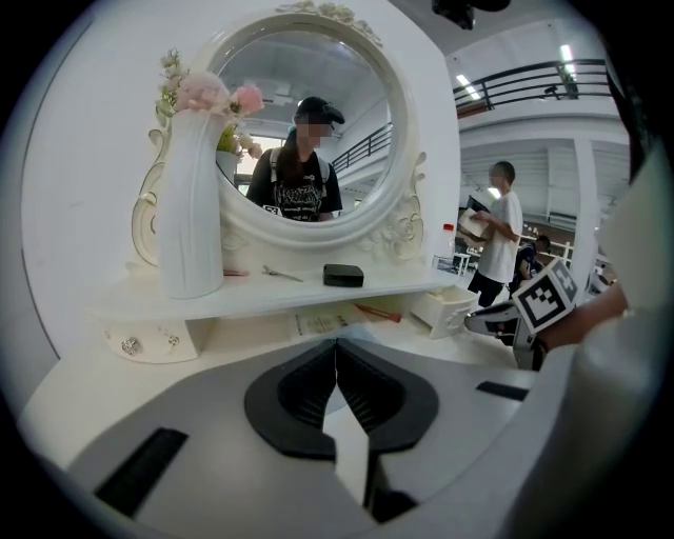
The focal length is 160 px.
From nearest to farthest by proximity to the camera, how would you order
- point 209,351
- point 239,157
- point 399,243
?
1. point 209,351
2. point 239,157
3. point 399,243

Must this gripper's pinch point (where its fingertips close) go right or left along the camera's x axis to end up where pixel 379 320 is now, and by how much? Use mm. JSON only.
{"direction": "right", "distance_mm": 84}

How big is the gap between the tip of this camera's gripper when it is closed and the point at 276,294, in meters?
0.128

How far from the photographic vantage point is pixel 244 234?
0.243 meters

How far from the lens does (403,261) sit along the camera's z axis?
1.364ft

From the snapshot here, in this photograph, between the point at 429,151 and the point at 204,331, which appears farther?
the point at 429,151

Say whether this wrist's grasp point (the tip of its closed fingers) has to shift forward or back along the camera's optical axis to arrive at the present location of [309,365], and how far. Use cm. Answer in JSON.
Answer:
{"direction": "back", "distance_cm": 3.5}

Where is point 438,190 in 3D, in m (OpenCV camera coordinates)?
(0.351, -0.261, 0.456)

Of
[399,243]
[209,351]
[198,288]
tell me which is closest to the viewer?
[198,288]

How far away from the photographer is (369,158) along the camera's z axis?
10.971 feet

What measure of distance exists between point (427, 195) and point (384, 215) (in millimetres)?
205

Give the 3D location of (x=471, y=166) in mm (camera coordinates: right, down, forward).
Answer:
(2951, -2173, 2488)

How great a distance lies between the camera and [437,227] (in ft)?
1.553

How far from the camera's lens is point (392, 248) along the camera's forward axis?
390mm

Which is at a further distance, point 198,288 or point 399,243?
point 399,243

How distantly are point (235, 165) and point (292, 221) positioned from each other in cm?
18.9

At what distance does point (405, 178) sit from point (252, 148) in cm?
36.6

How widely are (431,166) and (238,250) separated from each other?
582 millimetres

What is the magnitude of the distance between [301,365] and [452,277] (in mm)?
420

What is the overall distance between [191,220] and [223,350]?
0.184m

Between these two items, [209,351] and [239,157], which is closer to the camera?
[209,351]

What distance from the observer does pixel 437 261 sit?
43.2cm

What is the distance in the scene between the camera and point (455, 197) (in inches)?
20.78

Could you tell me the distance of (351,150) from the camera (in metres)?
3.637

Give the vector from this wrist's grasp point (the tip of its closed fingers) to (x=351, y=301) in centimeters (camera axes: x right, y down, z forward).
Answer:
(2.8, 2.9, 25.4)

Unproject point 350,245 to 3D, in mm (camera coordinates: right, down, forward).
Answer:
(31, -44, 338)

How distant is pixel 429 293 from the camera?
300mm
